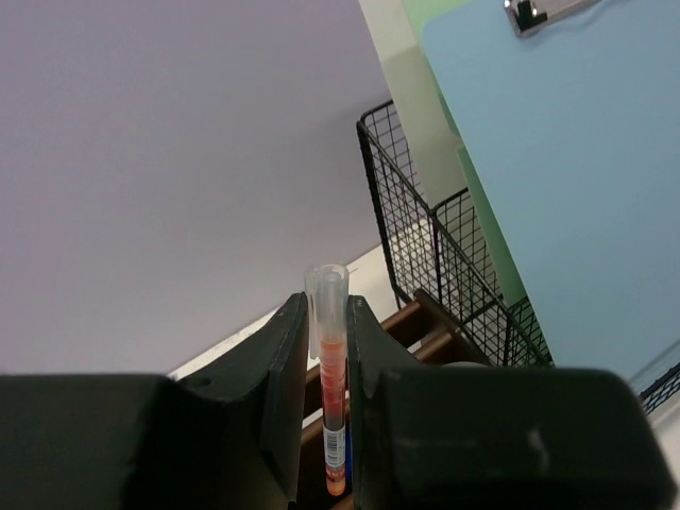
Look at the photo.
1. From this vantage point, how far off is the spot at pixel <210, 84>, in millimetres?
343 mm
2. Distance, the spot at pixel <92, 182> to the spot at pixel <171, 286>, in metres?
0.128 m
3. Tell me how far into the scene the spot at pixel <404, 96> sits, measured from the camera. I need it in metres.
0.304 m
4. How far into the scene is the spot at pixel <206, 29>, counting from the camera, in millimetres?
321 mm
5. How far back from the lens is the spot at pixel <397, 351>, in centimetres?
9.4 cm
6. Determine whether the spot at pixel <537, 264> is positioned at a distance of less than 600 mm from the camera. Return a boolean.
true
